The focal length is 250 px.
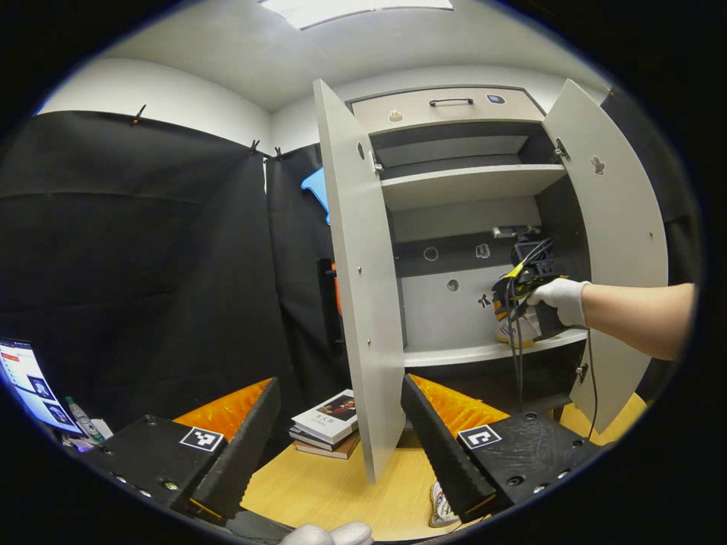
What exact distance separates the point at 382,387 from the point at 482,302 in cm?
48.3

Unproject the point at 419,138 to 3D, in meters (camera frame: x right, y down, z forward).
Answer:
(0.149, -0.387, 0.522)

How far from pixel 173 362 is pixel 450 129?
1103 mm

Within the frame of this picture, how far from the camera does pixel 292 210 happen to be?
1055 millimetres

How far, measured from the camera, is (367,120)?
0.48 metres

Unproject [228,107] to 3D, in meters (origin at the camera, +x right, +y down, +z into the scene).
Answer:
(-0.869, -1.263, 1.058)

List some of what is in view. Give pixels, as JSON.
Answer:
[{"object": "light wooden table", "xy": [325, 484]}]

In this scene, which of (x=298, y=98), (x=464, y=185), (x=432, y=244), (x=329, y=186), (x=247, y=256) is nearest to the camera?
(x=329, y=186)

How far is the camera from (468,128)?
0.47 meters

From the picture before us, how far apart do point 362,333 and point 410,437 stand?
53.0 centimetres

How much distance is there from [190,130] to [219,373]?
110.2 cm

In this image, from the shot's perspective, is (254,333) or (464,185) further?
(254,333)

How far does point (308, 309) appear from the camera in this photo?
1039mm

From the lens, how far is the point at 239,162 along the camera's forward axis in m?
0.90

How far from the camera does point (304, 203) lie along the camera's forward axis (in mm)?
1051

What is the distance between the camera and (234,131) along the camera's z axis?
3.760 feet

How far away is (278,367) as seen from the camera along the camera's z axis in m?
0.95

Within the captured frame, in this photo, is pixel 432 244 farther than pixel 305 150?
No
